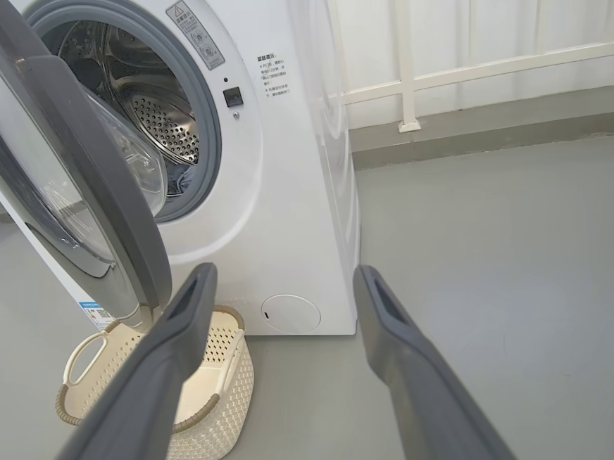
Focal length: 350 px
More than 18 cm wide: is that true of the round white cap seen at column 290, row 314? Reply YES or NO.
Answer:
NO
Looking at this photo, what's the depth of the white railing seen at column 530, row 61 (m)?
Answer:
0.969 m
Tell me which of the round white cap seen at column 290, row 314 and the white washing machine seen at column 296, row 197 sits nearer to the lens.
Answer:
The white washing machine
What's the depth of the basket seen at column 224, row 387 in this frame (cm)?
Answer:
44.6 cm
